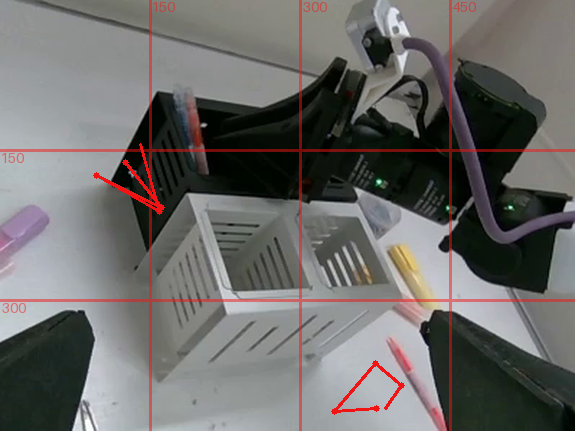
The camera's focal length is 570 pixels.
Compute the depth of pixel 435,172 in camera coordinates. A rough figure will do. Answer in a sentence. Pixel 435,172 lies at roughly 421mm from the camera.
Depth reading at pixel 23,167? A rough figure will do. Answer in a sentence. In this image, the depth of pixel 23,167 is roughly 527mm.
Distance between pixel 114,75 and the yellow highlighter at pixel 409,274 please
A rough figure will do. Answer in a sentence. From pixel 114,75 to the yellow highlighter at pixel 409,274 it is 441mm.
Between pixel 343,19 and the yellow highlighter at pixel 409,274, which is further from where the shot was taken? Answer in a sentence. Given the yellow highlighter at pixel 409,274 and pixel 343,19, the farther one from the lens is pixel 343,19.
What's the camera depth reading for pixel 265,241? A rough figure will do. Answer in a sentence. Pixel 265,241 has a depth from the camera of 496mm.
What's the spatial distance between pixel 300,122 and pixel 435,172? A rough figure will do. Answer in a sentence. Taking depth into account, pixel 300,122 and pixel 435,172 are 107mm apart.
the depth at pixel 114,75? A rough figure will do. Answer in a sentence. Seen from the camera, pixel 114,75 lies at a depth of 670mm.
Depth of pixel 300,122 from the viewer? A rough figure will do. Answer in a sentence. The camera is separated from pixel 300,122 by 433mm.
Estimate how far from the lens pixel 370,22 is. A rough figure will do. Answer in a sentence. In this image, the depth of pixel 370,22 is roughly 378mm.
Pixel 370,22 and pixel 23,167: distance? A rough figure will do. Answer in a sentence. The segment joining pixel 370,22 and pixel 23,167 has a length of 345mm.
